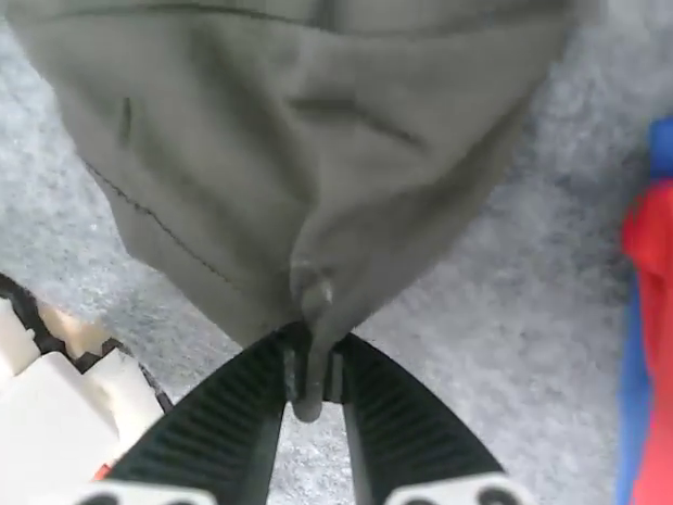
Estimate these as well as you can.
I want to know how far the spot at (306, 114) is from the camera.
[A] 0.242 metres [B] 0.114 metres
B
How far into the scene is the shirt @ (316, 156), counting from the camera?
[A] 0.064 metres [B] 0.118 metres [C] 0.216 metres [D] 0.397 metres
B
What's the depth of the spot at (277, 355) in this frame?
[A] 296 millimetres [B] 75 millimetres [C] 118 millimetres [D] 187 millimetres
C
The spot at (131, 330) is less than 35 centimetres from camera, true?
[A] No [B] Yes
B
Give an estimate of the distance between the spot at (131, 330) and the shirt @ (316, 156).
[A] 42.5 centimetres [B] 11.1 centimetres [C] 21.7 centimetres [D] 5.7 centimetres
B
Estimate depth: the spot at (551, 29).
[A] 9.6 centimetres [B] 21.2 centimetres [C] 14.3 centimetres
A
